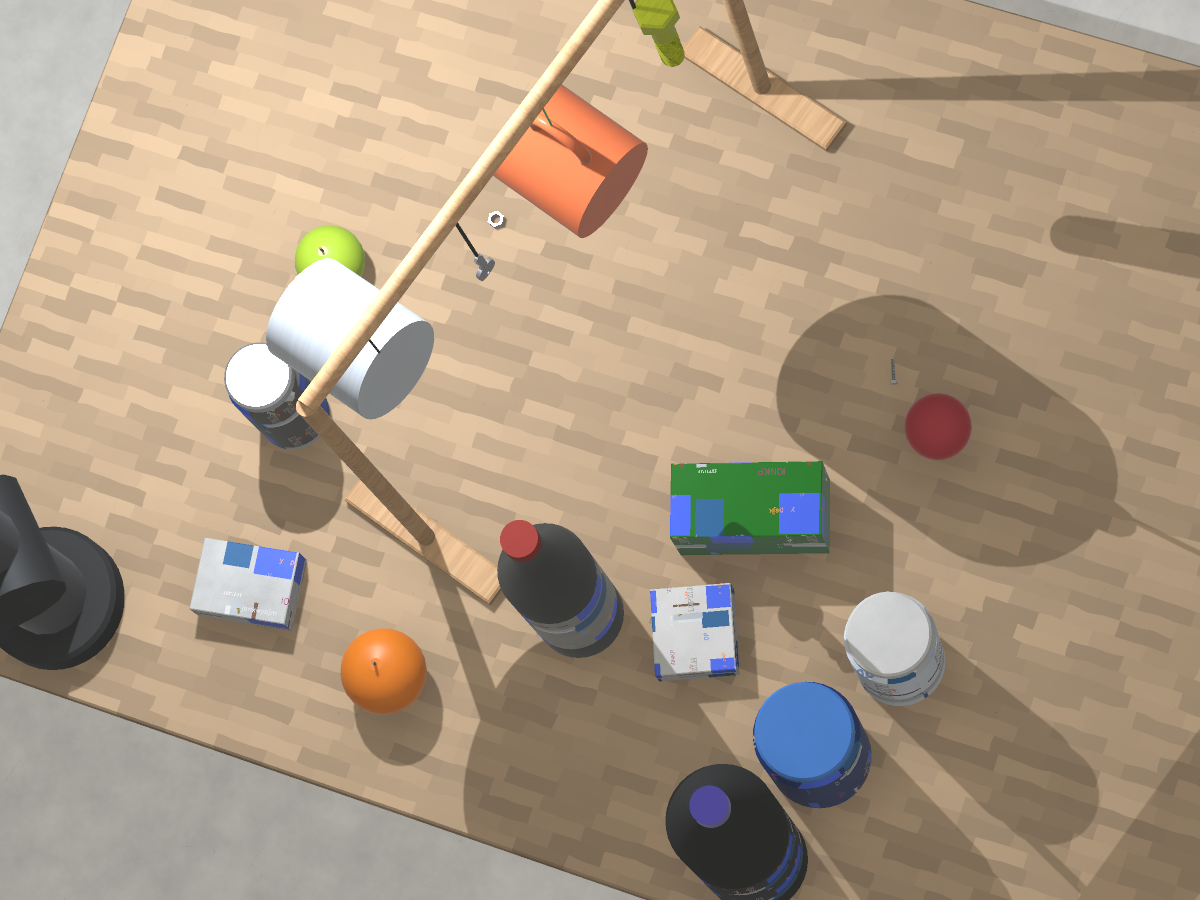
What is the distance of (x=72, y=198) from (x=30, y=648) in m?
0.418

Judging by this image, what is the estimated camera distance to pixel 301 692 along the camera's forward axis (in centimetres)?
324.1

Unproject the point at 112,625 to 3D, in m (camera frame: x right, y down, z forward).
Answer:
(-0.421, 0.152, 3.262)

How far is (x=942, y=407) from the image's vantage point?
3158 millimetres

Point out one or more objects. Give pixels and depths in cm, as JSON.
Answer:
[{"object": "mug", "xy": [328, 321], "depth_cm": 289.1}, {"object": "box", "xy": [694, 632], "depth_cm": 317.3}]

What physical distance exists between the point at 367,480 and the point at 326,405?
11.24 inches

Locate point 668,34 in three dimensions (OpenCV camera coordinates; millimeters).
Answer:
(53, -323, 2931)

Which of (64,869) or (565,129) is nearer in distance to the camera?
(565,129)

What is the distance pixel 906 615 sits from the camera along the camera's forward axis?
3045mm

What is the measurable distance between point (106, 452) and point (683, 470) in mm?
528

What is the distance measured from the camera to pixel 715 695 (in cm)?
318.5

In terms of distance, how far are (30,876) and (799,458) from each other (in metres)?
1.178

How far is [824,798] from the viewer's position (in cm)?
309.5

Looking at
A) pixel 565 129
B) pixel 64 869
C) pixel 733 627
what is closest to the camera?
pixel 565 129

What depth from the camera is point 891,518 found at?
3.198 m

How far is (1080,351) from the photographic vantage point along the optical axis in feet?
10.524

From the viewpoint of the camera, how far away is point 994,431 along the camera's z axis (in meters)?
3.203

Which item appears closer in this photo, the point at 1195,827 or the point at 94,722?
the point at 1195,827
